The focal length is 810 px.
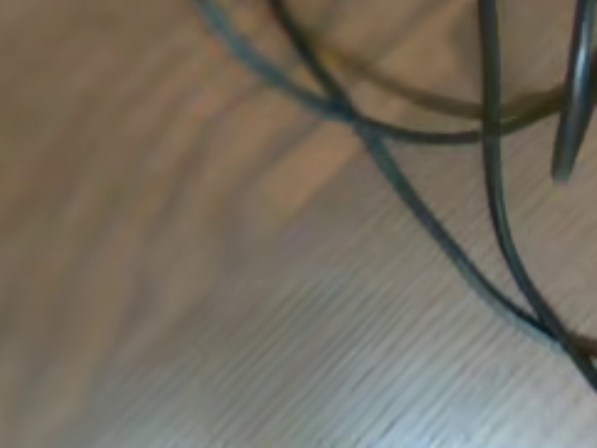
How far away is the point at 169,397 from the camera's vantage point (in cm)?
30.3

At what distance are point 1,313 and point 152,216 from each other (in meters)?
0.070

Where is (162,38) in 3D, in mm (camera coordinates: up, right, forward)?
(67, -49, 286)

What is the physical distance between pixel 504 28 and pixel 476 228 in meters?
0.071

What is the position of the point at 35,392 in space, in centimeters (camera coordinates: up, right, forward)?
(-6.5, -10.2, 29.9)

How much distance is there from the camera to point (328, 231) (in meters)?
0.299

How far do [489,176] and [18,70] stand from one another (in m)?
0.174

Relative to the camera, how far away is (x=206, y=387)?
11.94 inches

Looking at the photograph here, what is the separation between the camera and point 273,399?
0.305m

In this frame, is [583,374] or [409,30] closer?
[409,30]

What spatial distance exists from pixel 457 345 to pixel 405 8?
123mm

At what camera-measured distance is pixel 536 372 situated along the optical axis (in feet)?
1.019

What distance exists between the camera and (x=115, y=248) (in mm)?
294

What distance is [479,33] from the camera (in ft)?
0.963

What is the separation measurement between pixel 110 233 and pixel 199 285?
0.126 feet

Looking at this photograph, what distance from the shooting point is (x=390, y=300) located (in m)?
0.303

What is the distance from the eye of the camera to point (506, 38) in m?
0.294

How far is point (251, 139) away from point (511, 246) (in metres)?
0.102

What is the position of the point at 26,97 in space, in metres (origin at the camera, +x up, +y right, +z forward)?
(0.046, -0.100, 0.285)
